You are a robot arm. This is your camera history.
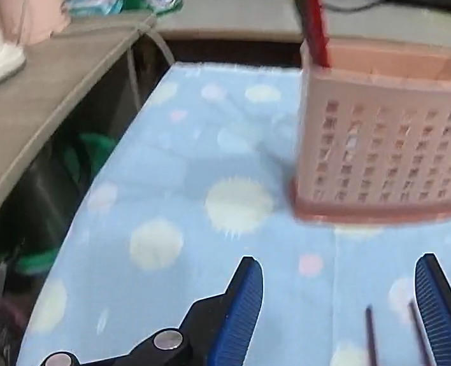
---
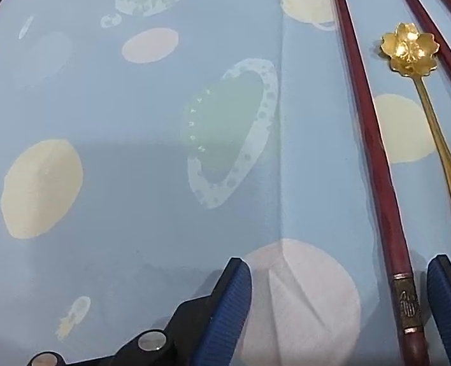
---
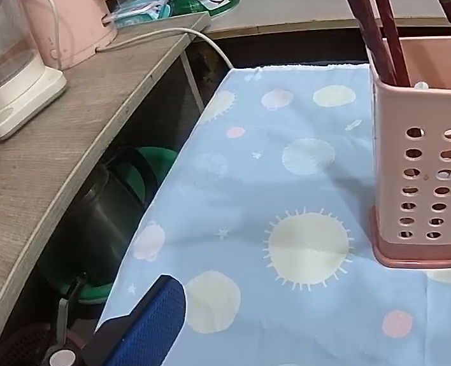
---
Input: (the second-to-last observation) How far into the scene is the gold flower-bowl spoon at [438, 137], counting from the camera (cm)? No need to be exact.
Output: About 14 centimeters.
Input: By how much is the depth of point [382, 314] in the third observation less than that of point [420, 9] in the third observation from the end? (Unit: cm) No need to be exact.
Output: 48 centimeters.
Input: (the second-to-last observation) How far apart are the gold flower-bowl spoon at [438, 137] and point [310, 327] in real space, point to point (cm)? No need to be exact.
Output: About 9 centimeters.
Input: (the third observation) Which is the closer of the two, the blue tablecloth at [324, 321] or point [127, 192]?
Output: The blue tablecloth at [324, 321].
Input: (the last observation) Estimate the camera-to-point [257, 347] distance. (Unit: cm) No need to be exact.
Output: About 25 centimeters.
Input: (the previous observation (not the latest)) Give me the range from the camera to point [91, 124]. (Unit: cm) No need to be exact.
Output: About 17 centimeters.
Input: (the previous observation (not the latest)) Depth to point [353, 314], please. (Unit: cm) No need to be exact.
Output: About 11 centimeters.
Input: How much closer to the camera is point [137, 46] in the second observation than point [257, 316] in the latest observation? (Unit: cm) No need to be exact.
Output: 7 centimeters.
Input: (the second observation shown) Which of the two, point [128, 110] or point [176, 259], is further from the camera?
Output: Point [128, 110].
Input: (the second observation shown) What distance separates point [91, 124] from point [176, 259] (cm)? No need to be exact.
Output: About 8 centimeters.
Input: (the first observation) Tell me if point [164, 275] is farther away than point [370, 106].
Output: Yes.
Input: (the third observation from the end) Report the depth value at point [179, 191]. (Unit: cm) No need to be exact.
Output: About 38 centimeters.
